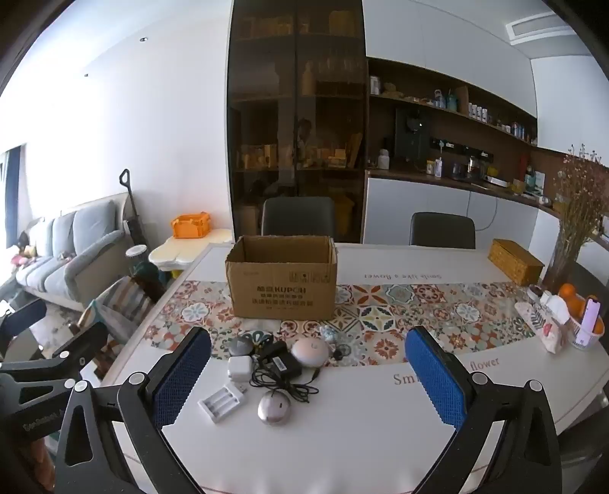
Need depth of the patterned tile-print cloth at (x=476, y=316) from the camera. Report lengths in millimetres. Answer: About 509 millimetres.
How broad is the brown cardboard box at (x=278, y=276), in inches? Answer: My estimate is 8.9 inches.
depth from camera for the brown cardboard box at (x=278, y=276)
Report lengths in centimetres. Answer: Looks like 47.0 centimetres.
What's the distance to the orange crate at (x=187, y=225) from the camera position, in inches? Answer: I'd say 63.3 inches.
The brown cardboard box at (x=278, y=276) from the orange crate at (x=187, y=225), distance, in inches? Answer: Best guess: 57.5 inches.
